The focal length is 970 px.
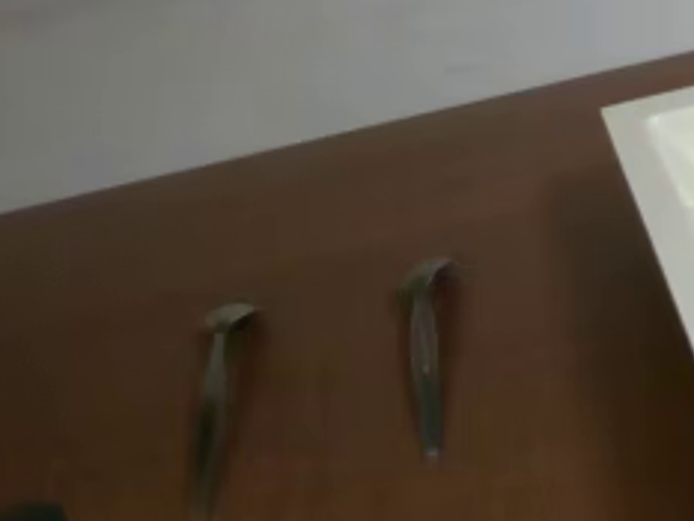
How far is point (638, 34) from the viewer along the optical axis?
0.592m

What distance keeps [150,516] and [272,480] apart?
4.8 cm

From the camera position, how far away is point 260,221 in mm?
575

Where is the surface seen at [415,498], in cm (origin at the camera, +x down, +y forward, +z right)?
(8.3, 34.7, 2.5)

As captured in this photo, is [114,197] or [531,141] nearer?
[531,141]

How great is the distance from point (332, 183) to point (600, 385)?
26.9cm

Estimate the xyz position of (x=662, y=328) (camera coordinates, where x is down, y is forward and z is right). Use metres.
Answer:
(0.028, 0.375, 0.126)

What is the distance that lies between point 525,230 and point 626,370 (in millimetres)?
124

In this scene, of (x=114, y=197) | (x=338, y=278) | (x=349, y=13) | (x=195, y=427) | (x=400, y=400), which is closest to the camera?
(x=400, y=400)

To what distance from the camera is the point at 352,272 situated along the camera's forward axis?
1.613 ft

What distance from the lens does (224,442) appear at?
41.3cm

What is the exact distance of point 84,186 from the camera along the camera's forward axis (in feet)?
2.301

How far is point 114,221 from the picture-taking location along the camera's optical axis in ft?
2.108

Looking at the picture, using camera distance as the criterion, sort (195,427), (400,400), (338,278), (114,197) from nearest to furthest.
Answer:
(400,400) < (195,427) < (338,278) < (114,197)

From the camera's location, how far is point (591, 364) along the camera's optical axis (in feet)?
1.218

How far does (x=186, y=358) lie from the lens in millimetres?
476

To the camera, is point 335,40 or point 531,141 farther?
point 335,40

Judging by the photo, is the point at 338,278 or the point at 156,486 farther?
the point at 338,278

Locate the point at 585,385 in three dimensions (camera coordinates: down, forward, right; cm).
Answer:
(4.8, 36.3, 9.1)

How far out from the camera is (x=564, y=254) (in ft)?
1.449

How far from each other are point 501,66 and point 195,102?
7.95 inches

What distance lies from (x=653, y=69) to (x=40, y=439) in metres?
0.400

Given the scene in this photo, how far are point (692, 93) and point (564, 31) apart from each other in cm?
18.2
